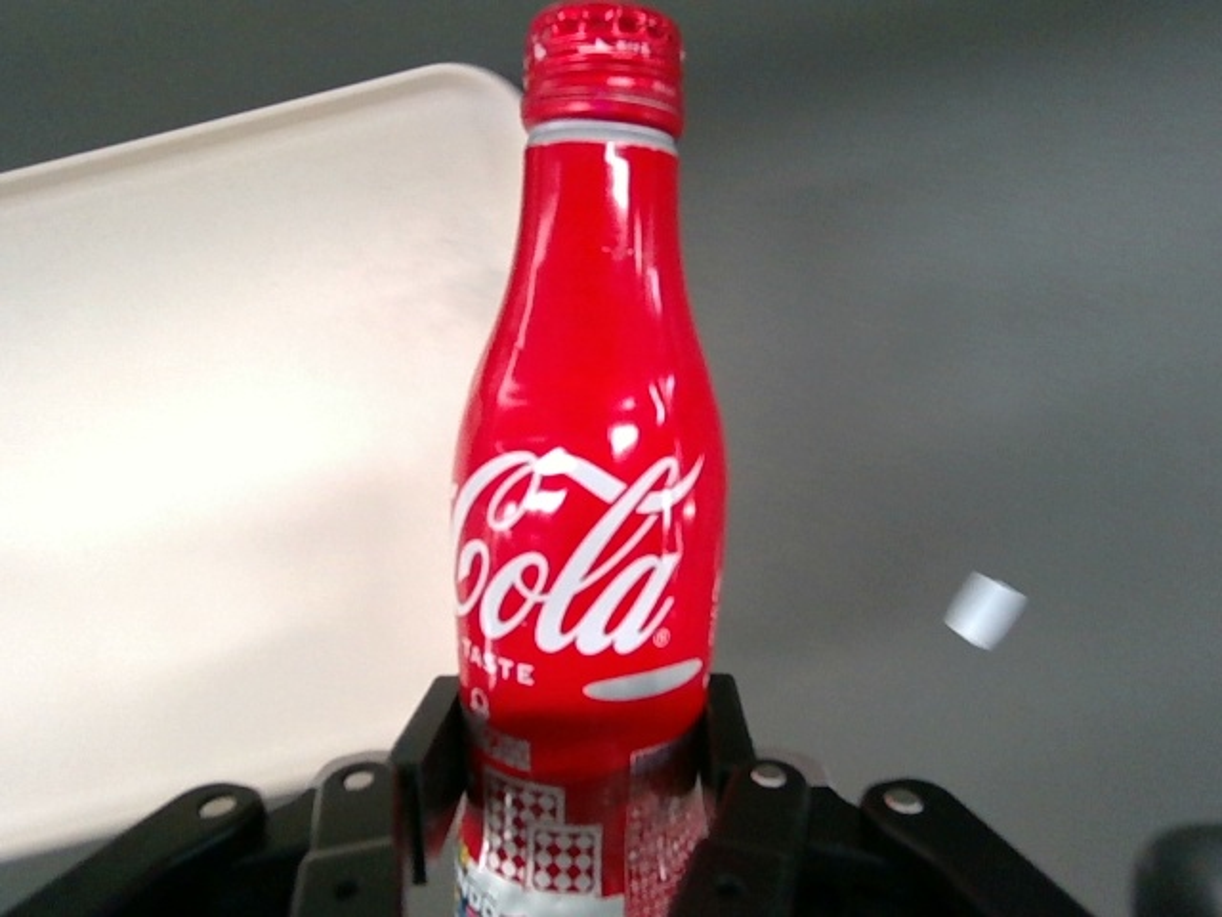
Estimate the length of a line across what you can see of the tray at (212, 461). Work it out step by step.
Actual size ≈ 28.6 cm
Opposite edges: (261, 111), (261, 788)
Apparent size = 788 - 111 = 677 px
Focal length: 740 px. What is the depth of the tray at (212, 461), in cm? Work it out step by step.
Depth = focal length * actual size / apparent size = 740 * 28.6 / 677 = 31.3 cm
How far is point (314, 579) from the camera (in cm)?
31.2
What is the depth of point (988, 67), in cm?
28.8
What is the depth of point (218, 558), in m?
0.310
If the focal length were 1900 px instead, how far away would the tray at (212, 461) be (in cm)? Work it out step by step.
Depth = focal length * actual size / apparent size = 1900 * 28.6 / 677 = 80.3 cm
